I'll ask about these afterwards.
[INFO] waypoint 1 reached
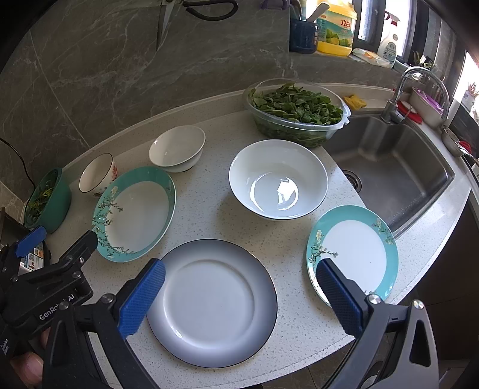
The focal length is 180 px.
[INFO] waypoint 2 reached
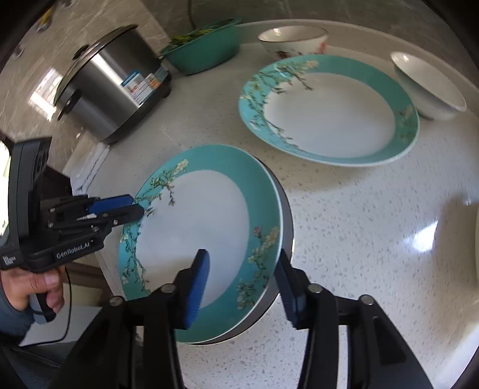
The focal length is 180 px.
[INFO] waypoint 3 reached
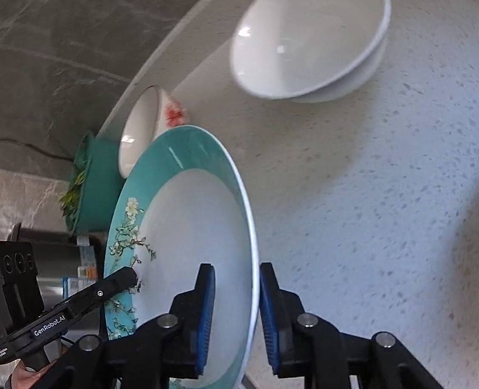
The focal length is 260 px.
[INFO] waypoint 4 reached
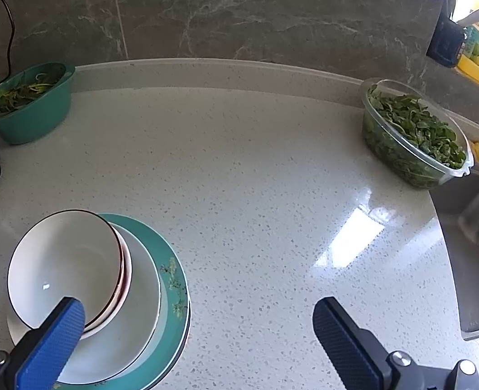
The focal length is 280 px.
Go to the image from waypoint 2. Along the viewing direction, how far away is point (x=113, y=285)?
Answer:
20.0 cm
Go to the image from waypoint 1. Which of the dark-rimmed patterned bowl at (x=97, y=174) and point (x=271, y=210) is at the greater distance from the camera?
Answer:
The dark-rimmed patterned bowl at (x=97, y=174)
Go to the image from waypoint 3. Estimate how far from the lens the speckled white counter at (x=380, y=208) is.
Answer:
14.8 cm
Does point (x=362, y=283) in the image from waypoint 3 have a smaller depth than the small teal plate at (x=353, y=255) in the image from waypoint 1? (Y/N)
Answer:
Y
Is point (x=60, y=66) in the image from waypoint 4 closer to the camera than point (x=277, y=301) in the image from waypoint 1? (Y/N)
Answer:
N
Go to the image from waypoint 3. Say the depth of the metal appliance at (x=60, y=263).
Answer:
33.4 cm
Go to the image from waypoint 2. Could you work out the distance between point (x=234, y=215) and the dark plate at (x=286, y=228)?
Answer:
5.0 cm
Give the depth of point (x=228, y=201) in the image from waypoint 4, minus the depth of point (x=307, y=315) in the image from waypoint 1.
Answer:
22.6 cm
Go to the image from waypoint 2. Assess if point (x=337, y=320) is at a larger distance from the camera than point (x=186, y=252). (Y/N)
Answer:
N
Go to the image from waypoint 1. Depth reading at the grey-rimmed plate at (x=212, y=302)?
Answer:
24.2 cm
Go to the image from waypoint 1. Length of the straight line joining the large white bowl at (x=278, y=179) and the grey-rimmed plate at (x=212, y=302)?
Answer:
24.4 cm
